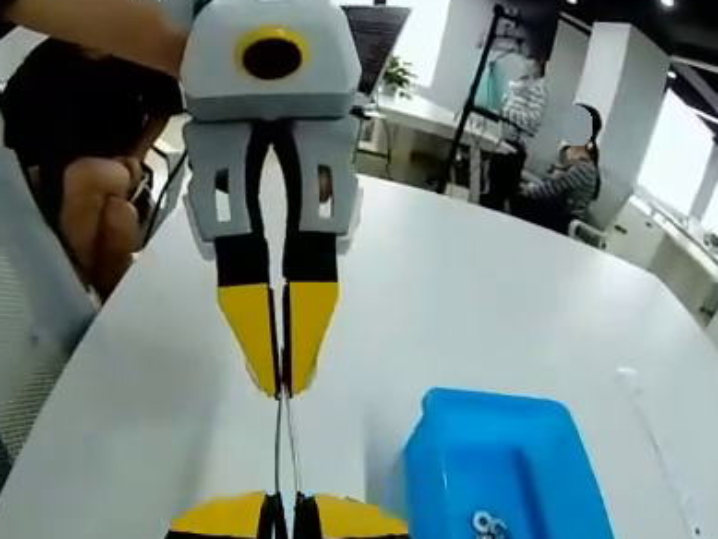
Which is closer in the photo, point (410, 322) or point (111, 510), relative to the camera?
point (111, 510)

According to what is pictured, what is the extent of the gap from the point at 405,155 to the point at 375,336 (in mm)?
2673

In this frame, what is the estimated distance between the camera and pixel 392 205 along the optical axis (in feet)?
2.057

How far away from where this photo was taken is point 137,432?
0.192 meters

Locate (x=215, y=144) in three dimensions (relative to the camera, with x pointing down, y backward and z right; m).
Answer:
(-0.058, -0.162, -0.063)

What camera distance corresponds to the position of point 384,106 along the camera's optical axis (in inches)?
83.51

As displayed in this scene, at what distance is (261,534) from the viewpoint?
0.074 meters

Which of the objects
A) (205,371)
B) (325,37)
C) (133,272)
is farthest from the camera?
(133,272)

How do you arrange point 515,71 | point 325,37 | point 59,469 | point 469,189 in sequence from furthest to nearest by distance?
1. point 469,189
2. point 515,71
3. point 59,469
4. point 325,37

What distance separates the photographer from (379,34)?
735 millimetres

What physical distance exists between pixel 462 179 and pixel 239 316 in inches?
94.74

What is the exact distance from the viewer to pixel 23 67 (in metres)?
0.549

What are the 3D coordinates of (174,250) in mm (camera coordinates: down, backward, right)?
(-23, -367, -187)

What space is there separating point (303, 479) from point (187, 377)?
107 millimetres

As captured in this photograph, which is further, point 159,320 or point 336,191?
point 159,320

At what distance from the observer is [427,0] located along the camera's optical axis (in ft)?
11.333

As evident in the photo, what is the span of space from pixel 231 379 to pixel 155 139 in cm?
103.6

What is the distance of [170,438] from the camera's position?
0.198 m

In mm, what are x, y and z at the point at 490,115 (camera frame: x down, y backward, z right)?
(-745, -1708, 647)

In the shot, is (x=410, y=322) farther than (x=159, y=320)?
Yes

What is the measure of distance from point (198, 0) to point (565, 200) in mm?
2176

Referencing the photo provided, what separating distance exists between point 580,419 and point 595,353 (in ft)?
0.473

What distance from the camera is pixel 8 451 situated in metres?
0.158
